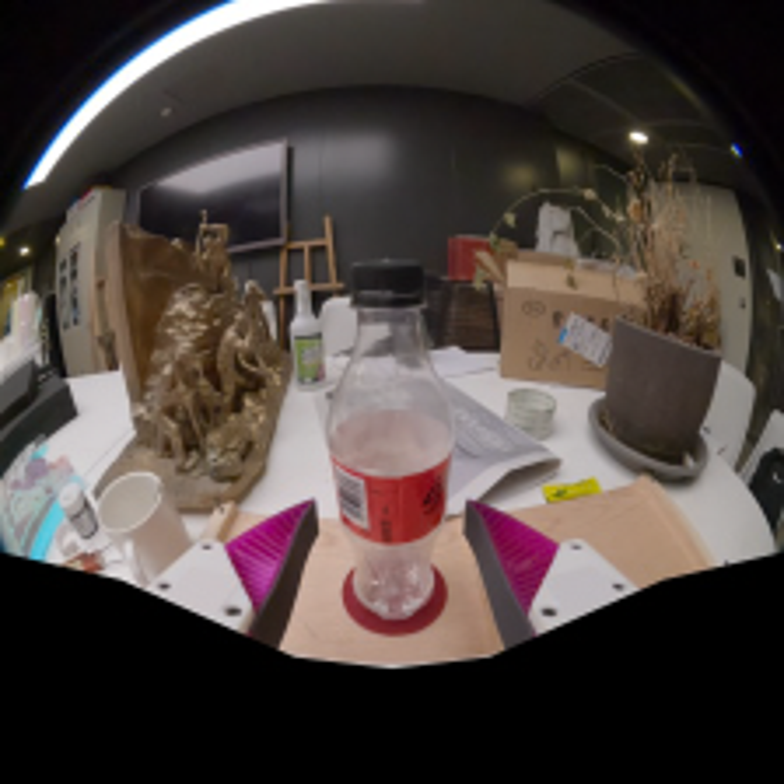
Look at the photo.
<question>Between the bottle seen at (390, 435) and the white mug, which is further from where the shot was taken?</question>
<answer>white mug</answer>
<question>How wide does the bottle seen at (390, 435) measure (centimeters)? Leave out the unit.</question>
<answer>5.5</answer>
